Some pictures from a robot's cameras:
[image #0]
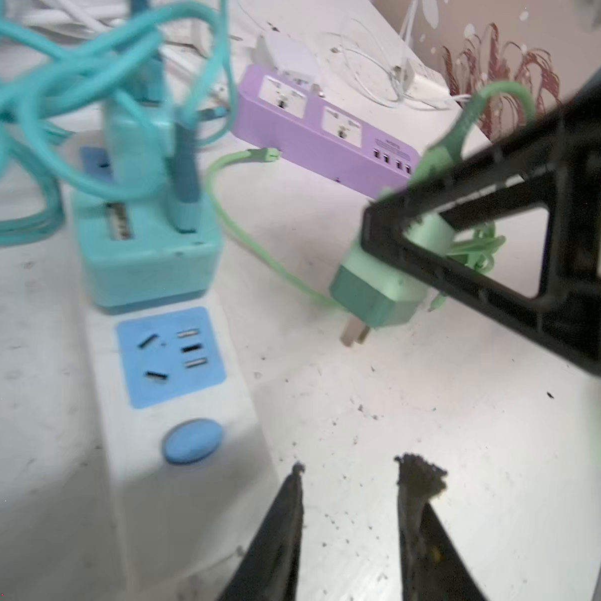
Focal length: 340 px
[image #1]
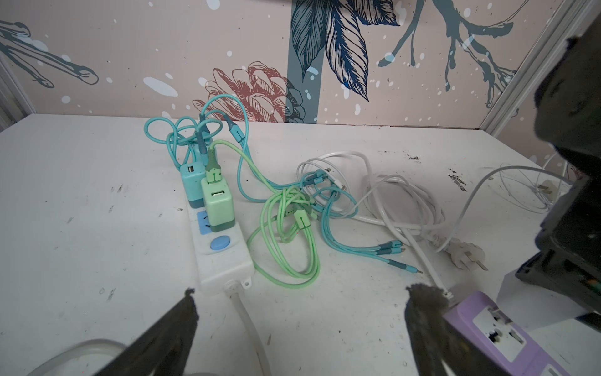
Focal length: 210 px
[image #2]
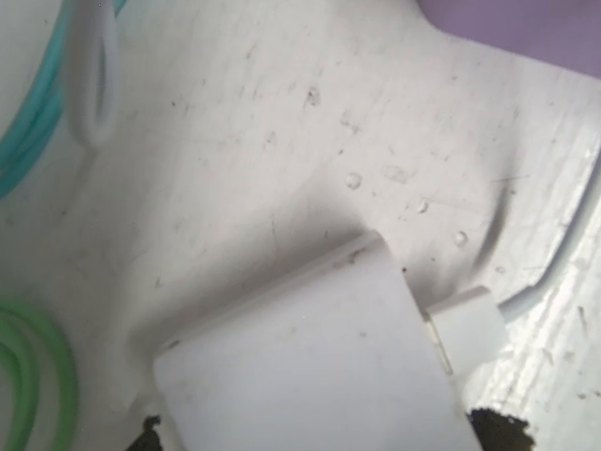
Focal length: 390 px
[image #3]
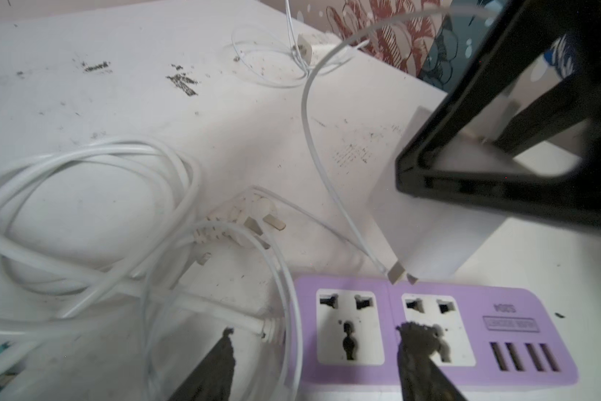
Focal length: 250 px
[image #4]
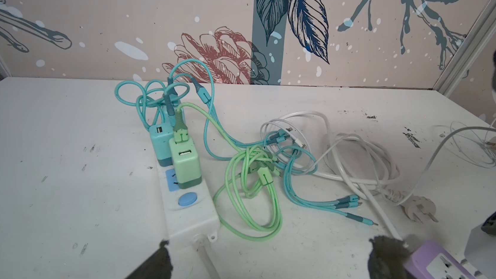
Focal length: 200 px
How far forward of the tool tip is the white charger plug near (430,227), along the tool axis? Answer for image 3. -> 1.5 centimeters
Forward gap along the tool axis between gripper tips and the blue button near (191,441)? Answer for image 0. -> 2.6 centimeters
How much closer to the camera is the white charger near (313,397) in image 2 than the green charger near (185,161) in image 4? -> 14.2 centimeters
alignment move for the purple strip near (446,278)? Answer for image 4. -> 17.9 centimeters to the right / 11.5 centimeters down
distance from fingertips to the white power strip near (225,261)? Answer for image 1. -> 14.0 centimeters
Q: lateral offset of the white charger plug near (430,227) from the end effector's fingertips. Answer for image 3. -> 4.4 centimeters to the right
